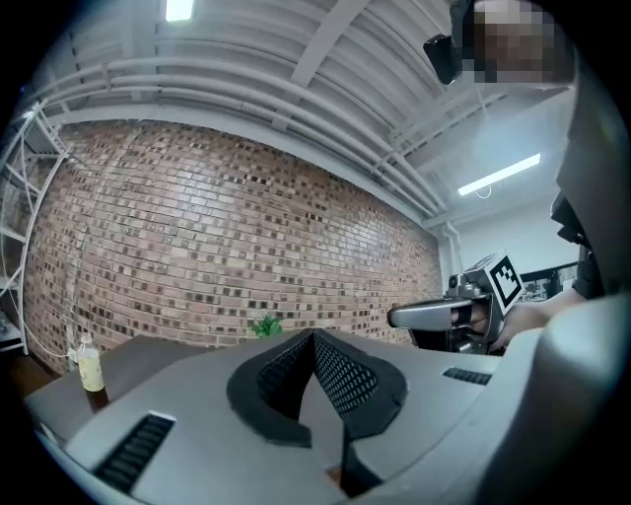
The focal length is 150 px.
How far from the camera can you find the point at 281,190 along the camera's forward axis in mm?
1126

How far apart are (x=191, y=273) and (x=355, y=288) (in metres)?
1.244

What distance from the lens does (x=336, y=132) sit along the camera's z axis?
1.105 meters

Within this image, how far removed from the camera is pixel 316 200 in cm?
127.8

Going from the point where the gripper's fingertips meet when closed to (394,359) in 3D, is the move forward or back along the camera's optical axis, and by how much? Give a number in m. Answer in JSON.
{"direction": "back", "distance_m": 0.056}

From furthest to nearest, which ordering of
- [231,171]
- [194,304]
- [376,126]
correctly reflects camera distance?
[376,126] → [231,171] → [194,304]

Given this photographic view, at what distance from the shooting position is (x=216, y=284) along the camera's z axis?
0.788 meters

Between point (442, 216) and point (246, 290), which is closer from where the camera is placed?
point (246, 290)

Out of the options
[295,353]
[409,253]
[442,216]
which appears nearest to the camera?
[295,353]

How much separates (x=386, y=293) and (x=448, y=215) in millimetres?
1873

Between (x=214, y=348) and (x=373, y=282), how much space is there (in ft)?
4.633

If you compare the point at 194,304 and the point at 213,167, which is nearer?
the point at 194,304

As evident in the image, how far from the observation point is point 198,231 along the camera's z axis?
2.579 ft

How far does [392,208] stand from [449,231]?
1.378m

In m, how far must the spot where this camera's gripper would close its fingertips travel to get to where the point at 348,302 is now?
1.212

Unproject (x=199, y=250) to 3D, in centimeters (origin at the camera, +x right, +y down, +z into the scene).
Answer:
(-69.4, -1.3, 77.3)

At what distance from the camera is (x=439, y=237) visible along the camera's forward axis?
268.2 centimetres

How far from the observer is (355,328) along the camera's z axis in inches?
47.47

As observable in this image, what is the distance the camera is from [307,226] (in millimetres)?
1175

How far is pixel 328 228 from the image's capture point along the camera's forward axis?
127.9cm

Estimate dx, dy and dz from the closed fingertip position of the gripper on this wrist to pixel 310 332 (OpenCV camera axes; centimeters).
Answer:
(-1.1, 0.5, -1.0)

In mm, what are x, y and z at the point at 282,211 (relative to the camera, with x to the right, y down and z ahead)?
(-241, -309, 1096)

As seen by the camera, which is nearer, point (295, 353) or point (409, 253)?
point (295, 353)

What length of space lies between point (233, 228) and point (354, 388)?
1030mm

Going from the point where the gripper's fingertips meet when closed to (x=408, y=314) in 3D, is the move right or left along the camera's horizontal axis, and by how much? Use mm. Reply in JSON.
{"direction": "right", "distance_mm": 105}

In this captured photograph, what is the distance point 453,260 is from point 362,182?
2.323 m

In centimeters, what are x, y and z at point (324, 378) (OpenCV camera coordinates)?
(0.7, 8.2, 7.9)
